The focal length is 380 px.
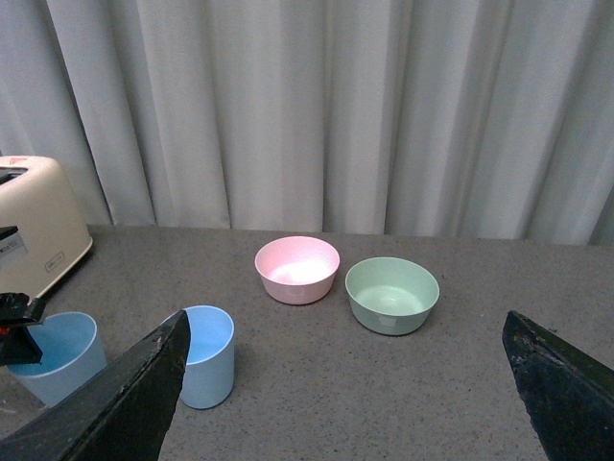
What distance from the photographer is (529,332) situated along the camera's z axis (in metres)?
0.089

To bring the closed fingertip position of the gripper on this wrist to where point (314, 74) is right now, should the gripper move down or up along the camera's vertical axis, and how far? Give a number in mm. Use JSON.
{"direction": "up", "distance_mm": 261}

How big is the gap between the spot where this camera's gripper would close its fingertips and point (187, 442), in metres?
0.335

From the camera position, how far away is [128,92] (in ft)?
1.988

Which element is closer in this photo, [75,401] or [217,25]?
[75,401]

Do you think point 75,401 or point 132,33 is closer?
point 75,401

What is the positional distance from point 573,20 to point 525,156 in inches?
7.60

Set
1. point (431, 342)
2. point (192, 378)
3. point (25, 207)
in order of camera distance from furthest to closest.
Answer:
point (25, 207)
point (431, 342)
point (192, 378)

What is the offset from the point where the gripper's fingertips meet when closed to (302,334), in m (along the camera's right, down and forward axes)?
(-0.014, 0.102, 0.379)

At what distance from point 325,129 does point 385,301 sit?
0.295m

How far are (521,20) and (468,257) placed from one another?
357 millimetres

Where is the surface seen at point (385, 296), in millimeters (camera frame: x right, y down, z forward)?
(109, 86, 536)

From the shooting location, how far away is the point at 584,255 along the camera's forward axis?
62.9cm

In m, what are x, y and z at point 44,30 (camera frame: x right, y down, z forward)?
(-0.382, -0.298, 0.550)

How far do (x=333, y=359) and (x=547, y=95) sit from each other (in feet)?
1.625

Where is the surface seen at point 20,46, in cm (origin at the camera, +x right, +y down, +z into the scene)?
(-41.3, -27.1, 54.5)

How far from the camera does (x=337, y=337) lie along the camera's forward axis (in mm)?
473

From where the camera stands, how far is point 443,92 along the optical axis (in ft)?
1.907

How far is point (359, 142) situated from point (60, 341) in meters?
0.484

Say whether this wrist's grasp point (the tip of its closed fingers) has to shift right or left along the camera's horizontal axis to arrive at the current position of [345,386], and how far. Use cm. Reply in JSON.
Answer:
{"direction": "right", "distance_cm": 3.3}

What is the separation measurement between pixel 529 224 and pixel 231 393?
605 mm

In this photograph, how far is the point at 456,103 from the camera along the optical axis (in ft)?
1.890

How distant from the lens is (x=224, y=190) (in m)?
0.682

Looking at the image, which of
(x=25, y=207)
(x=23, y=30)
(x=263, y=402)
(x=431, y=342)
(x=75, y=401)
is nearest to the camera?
(x=75, y=401)

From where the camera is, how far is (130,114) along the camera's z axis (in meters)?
0.623

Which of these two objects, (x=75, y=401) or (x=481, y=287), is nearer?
(x=75, y=401)

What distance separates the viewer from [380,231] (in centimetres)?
70.4
